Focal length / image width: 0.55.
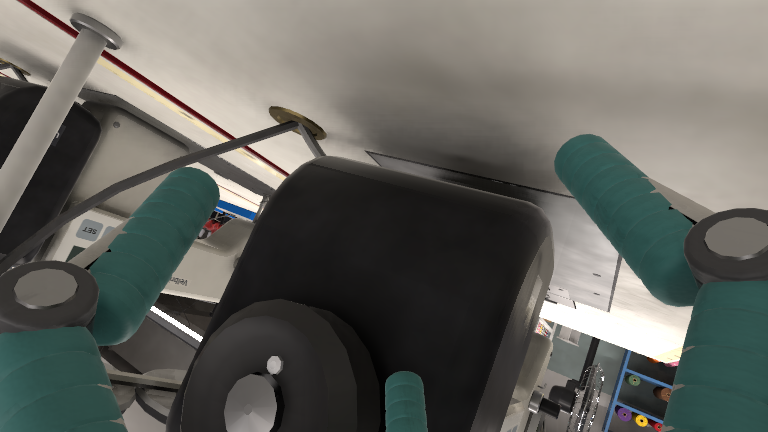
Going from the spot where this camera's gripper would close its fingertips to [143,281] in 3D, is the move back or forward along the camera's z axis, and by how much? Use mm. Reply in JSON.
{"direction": "back", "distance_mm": 50}

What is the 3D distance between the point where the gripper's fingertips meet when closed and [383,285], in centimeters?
7.1

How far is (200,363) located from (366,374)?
0.074 metres

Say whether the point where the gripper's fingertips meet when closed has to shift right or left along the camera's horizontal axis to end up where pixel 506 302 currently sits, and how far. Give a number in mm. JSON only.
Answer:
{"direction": "right", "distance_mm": 48}

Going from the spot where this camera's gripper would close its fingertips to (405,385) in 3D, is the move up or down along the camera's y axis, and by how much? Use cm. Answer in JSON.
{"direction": "down", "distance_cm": 4.7}

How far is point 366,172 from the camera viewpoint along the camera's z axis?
247mm

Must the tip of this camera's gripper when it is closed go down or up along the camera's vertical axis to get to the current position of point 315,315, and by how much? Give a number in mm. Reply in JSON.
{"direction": "down", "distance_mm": 28}

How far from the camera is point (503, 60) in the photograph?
0.519 feet

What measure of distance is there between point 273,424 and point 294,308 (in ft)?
0.144

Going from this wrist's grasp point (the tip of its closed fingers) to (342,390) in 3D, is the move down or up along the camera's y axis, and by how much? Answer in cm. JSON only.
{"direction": "down", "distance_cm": 5.2}

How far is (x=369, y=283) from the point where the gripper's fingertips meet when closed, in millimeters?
75

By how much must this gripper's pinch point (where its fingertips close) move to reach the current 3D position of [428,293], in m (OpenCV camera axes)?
(0.017, 0.021, 0.058)

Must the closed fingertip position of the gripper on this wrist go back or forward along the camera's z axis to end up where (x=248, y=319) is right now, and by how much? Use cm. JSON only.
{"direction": "forward", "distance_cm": 5.5}

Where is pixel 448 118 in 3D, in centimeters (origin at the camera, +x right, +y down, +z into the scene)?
(3.3, -5.0, 22.2)

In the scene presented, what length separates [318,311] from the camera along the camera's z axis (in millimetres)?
184

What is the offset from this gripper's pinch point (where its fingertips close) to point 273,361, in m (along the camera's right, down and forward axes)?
(-0.047, 0.046, 0.045)

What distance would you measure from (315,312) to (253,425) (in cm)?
4.8

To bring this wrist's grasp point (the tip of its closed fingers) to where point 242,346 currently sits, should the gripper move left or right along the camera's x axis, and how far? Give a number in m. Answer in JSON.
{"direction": "left", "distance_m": 0.063}

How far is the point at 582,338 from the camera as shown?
7.163m

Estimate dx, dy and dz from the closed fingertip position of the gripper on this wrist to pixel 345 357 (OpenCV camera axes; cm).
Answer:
(-1.7, 4.2, 3.7)
